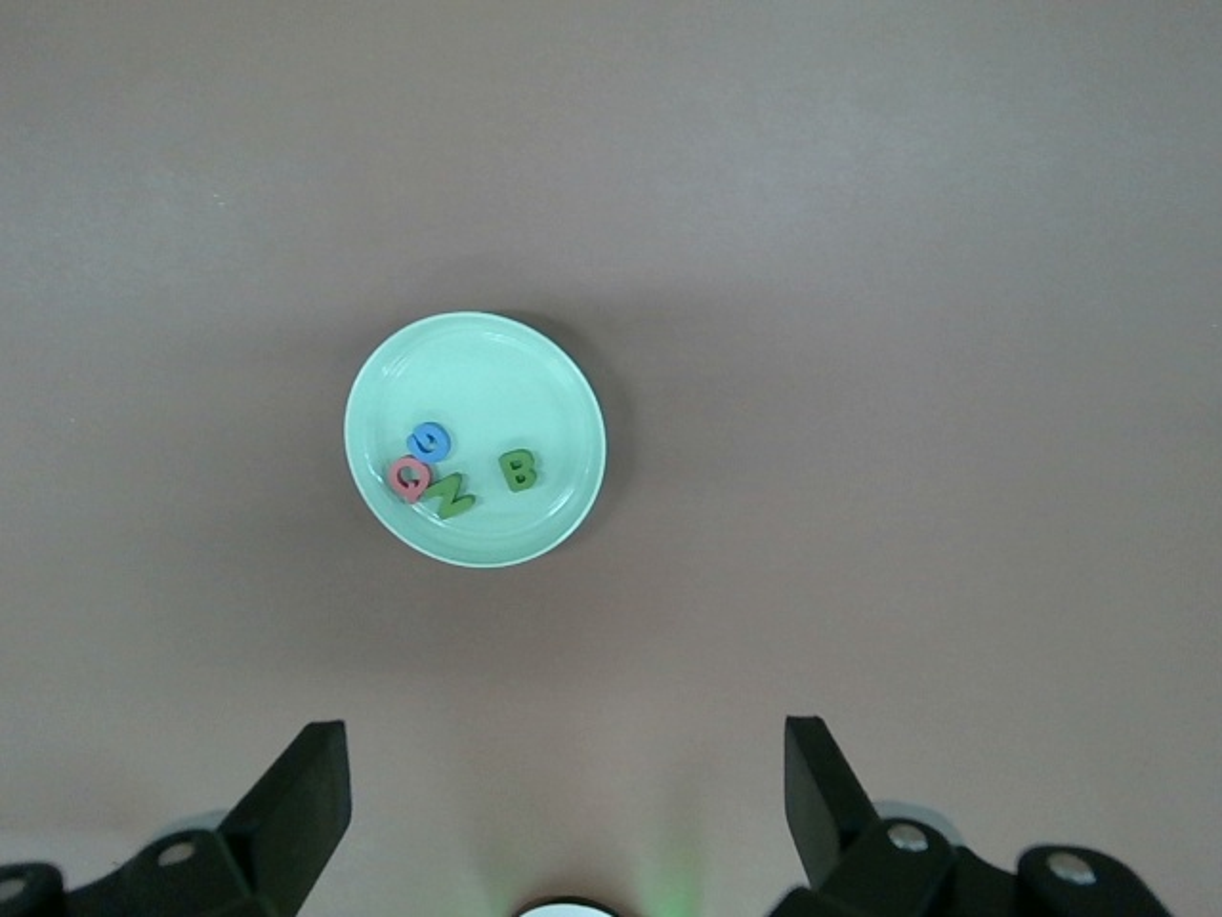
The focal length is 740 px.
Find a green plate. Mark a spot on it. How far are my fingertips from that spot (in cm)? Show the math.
Where the fingertips would meet: at (566, 730), depth ≈ 16.4 cm
Green plate: at (478, 373), depth ≈ 56.1 cm
Forward = object depth - fingertip depth = 56.1 - 16.4 = 39.7 cm
Right of the fingertips ≈ -9.3 cm
Down from the fingertips ≈ -12.6 cm
Straight-line distance = √(forward² + right² + down²) = √(39.7² + (-9.3)² + (-12.6)²) = 42.7 cm
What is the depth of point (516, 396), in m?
0.564
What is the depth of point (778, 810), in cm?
66.0
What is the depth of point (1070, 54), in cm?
47.2
